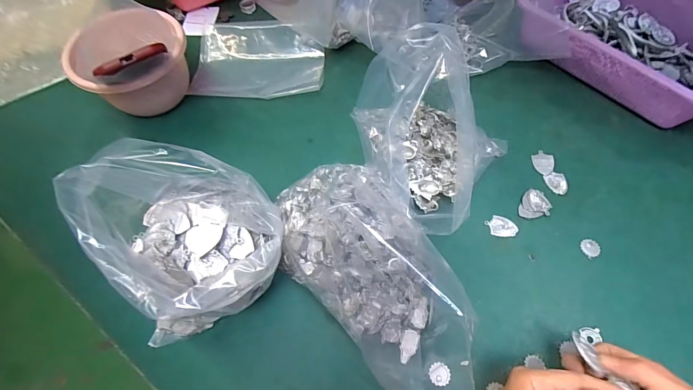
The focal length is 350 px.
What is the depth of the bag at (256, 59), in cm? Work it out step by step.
Endpoints: (199, 56), (325, 62)
Real span ~ 19.2 cm
Span in pixels = sqrt((325 - 199)**2 + (62 - 56)**2) = 126 px
Distance from the camera = focal length * real span / span in pixels = 350 * 19.2 / 126 = 53.3 cm
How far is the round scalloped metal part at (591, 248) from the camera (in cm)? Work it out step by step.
Endpoints: (579, 248), (600, 248)
Real span ~ 2.4 cm
Span in pixels = 600 - 579 = 21 px
Distance from the camera = focal length * real span / span in pixels = 350 * 2.4 / 21 = 40.0 cm
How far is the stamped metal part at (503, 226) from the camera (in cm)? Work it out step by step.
Endpoints: (484, 222), (518, 231)
Real span ~ 4.2 cm
Span in pixels = sqrt((518 - 484)**2 + (231 - 222)**2) = 35 px
Distance from the camera = focal length * real span / span in pixels = 350 * 4.2 / 35 = 42.0 cm
